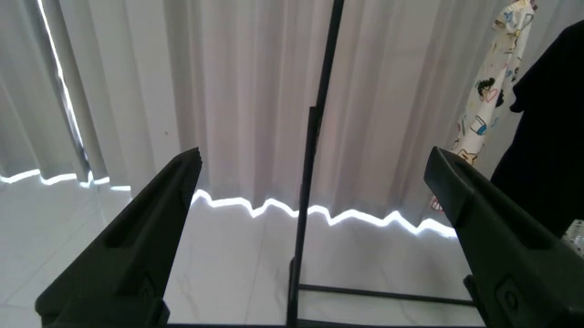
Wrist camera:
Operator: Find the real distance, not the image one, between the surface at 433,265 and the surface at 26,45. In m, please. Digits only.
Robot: 1.9
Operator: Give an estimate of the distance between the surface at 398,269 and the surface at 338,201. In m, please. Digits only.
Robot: 0.4
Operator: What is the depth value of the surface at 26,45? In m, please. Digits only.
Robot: 1.2
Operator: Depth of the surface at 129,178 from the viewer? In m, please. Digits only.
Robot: 1.4
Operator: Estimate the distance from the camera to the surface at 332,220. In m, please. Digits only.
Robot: 1.4
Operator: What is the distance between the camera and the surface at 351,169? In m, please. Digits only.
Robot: 1.4
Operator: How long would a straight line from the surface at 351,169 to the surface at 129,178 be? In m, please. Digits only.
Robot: 1.1
